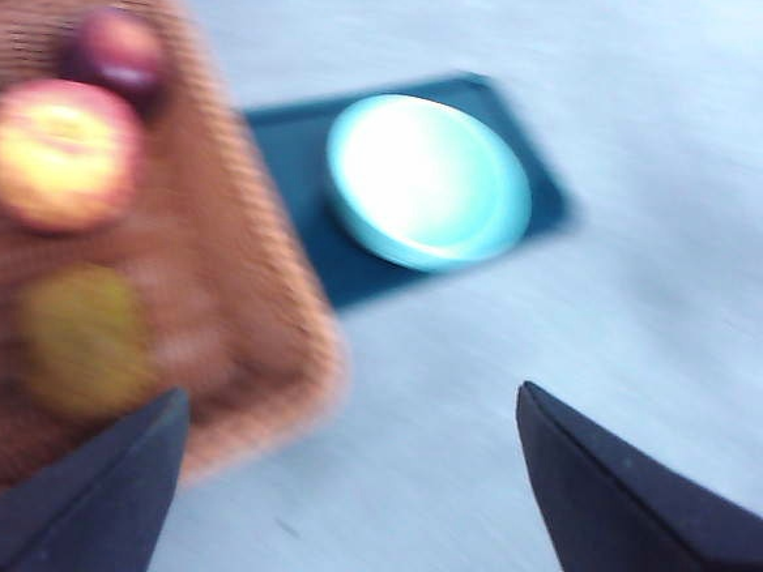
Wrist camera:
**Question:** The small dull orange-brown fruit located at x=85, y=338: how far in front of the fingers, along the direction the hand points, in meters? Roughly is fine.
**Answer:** 0.12 meters

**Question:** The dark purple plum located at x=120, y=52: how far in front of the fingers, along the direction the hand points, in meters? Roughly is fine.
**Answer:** 0.23 meters

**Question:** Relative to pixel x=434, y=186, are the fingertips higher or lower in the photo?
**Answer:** lower

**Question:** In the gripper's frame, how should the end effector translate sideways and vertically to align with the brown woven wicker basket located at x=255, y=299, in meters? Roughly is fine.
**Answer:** left: 0.05 meters; down: 0.06 meters

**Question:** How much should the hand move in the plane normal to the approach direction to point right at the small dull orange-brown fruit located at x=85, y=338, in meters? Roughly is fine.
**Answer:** left: 0.12 meters; down: 0.05 meters

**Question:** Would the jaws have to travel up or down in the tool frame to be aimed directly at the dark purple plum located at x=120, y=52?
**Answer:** up

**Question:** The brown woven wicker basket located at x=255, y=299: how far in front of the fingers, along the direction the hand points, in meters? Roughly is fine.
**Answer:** 0.18 meters

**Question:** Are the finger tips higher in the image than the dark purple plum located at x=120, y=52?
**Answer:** no

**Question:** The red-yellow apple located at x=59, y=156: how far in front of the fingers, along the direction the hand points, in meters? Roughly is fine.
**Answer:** 0.17 meters

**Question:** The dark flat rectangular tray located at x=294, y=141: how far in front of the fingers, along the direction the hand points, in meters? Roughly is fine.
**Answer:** 0.32 meters

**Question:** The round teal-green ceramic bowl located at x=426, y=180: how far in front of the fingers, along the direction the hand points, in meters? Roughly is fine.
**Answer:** 0.31 meters

